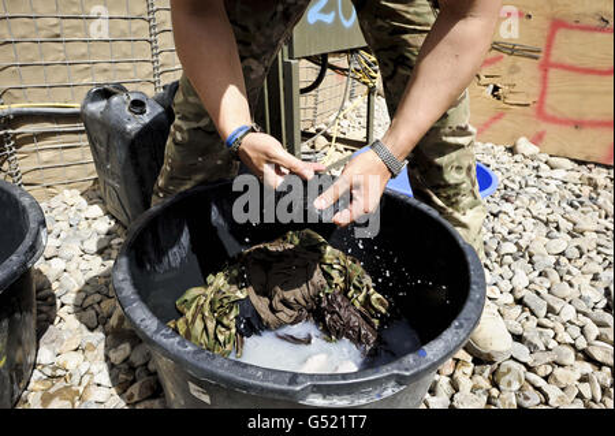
Question: Guess the length of the blue plastic container at (480, 174). Answer in a sentence.
Answer: From one end to the other, the blue plastic container at (480, 174) is roughly 1.4 ft.

Question: Please compare the wet camouflage clothing at (283, 295) and the wristwatch at (388, 157) and say which is nearer to the camera. Answer in a sentence.
Answer: The nearer to the camera, of the wet camouflage clothing at (283, 295) and the wristwatch at (388, 157), is the wristwatch.

